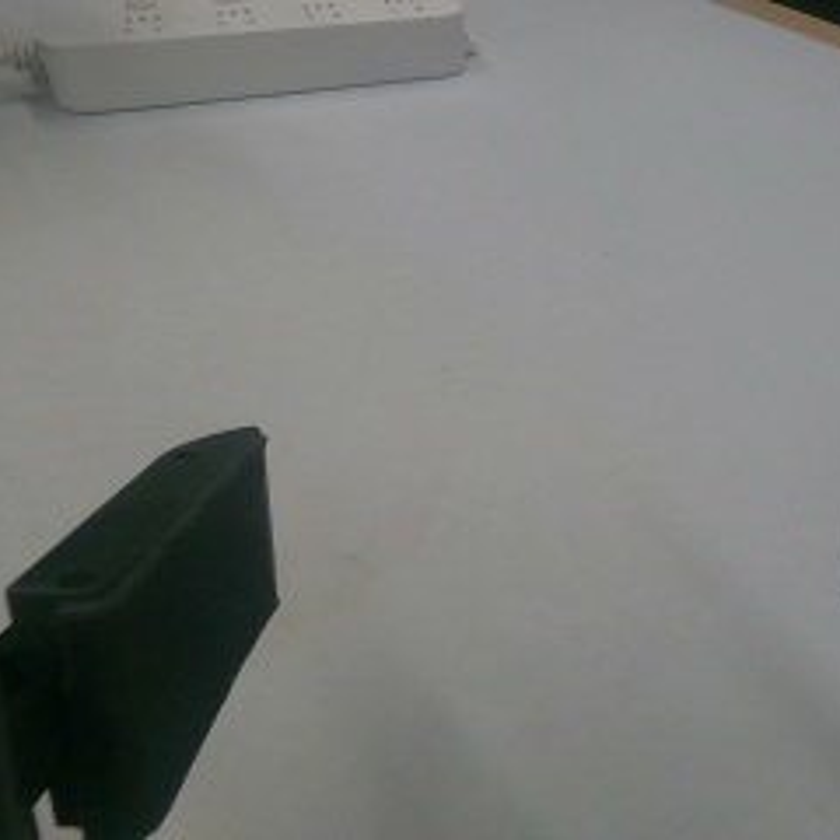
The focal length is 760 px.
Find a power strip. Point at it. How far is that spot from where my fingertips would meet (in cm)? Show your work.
Where the fingertips would meet: pixel (542, 463), depth ~ 11.2 cm
Power strip: pixel (134, 54), depth ~ 34.3 cm
Forward = object depth - fingertip depth = 34.3 - 11.2 = 23.1 cm
Right of the fingertips ~ -16.6 cm
Down from the fingertips ~ -17.2 cm
Distance = sqrt(forward**2 + right**2 + down**2) = sqrt(23.1**2 + (-16.6)**2 + (-17.2)**2) = 33.2 cm
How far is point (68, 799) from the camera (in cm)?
6.5
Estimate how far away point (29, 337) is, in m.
0.236
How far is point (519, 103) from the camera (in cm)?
37.9
